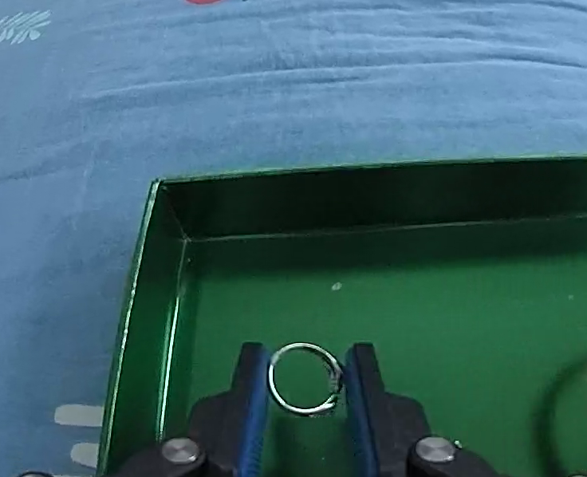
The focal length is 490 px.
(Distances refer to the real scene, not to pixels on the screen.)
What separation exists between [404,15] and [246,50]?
0.335 ft

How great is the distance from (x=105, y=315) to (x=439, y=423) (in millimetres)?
121

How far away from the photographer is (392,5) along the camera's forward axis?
286 millimetres

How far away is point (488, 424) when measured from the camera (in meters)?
0.13

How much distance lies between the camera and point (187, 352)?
15.9 centimetres

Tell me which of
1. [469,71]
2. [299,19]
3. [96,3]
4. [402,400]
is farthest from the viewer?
[96,3]

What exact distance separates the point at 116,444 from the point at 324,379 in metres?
0.07

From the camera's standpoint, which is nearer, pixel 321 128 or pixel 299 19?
pixel 321 128

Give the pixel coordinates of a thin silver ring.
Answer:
[306, 378]

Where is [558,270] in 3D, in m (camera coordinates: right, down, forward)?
(0.096, 0.012, 0.159)

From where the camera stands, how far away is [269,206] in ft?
0.56

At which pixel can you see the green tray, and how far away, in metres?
(474, 188), 0.161 metres

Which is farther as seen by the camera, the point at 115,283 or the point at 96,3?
the point at 96,3

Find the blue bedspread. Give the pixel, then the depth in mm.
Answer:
[315, 9], 288 mm

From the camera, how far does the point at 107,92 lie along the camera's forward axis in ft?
0.84

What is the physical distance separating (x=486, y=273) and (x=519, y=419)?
0.173 feet

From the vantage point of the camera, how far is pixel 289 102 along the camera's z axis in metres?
0.23

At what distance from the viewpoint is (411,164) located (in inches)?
6.06

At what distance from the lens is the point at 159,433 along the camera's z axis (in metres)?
0.14

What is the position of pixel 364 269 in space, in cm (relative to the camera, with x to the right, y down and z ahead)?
(2.4, 1.1, 16.9)
